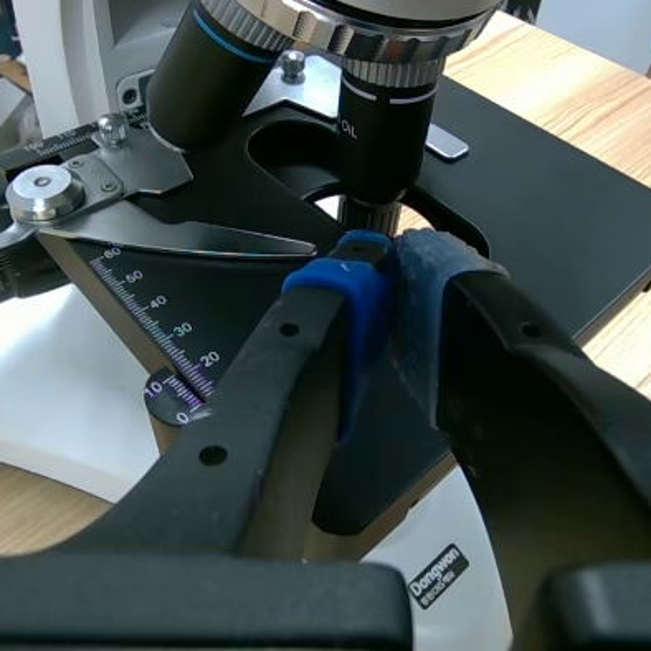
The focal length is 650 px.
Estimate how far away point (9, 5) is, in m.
1.170
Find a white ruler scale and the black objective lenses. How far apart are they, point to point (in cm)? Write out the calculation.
White ruler scale: at (157, 323), depth ≈ 13.9 cm
Black objective lenses: at (233, 57), depth ≈ 13.4 cm
Offset across the image ≈ 5.8 cm
Depth offset = 13.9 − 13.4 = 0.5 cm
Total distance = √(offset across the image² + depth offset²) = √(5.8² + 0.5²) = 5.8 cm
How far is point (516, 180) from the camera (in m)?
0.184
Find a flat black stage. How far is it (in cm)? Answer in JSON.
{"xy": [546, 205], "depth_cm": 17.7}
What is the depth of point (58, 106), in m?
0.216
